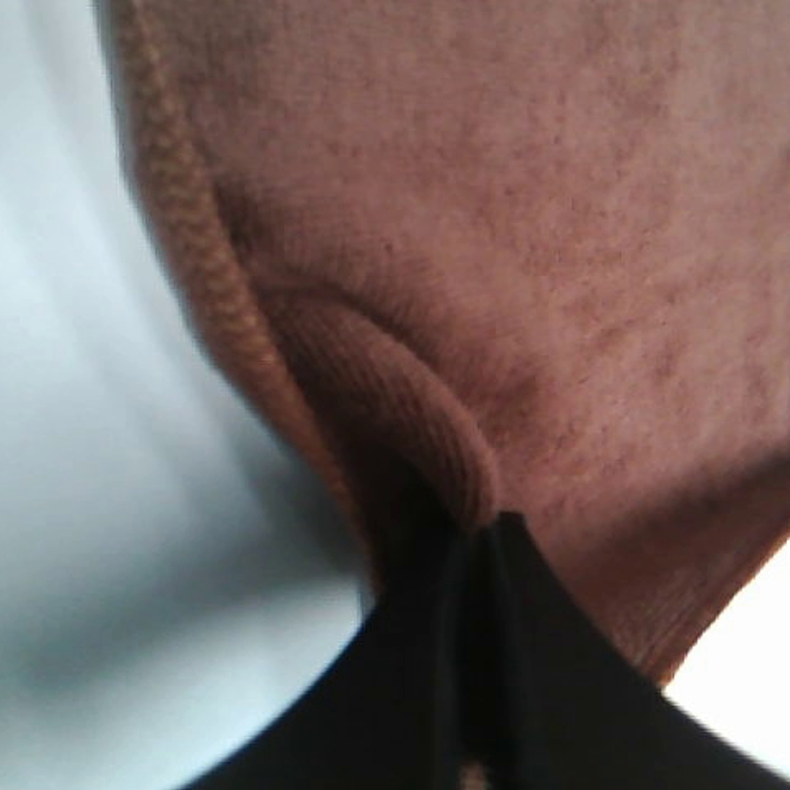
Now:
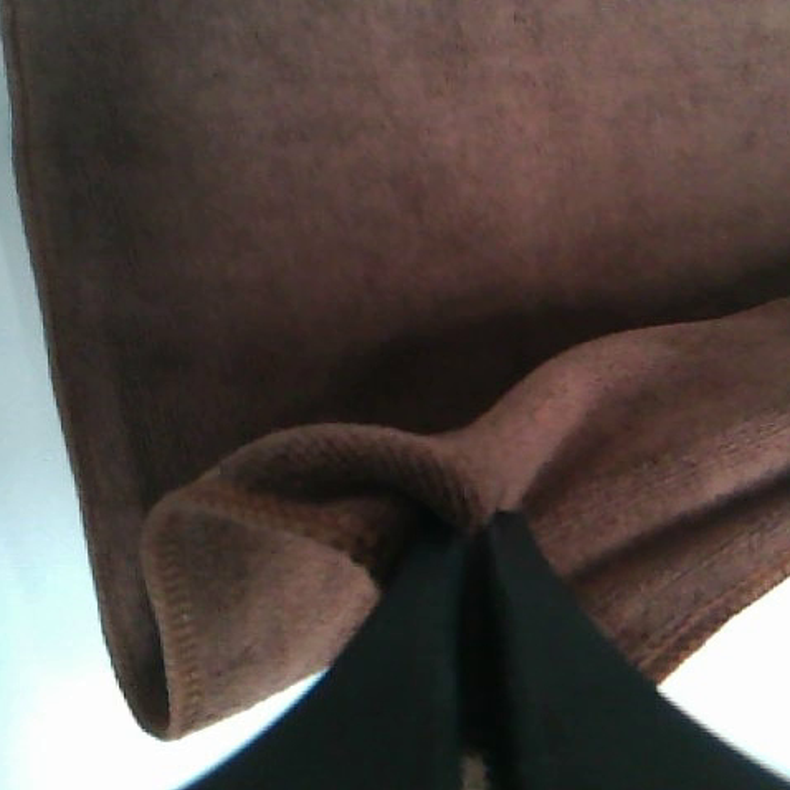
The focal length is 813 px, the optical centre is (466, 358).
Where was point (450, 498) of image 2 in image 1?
moved
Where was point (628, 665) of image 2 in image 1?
on the gripper
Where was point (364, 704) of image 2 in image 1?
on the gripper
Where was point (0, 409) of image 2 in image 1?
out of view
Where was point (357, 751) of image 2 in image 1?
on the gripper
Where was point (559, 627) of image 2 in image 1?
on the gripper
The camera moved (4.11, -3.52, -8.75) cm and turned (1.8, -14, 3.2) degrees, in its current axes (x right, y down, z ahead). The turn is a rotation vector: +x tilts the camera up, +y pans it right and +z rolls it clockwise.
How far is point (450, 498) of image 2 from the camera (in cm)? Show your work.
In image 1: it moved, so can't triangulate
Depth by eye ~ 11.5 cm
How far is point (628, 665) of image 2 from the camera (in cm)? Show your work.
In image 1: it moves with the camera, so can't triangulate
Depth by eye ~ 7.9 cm
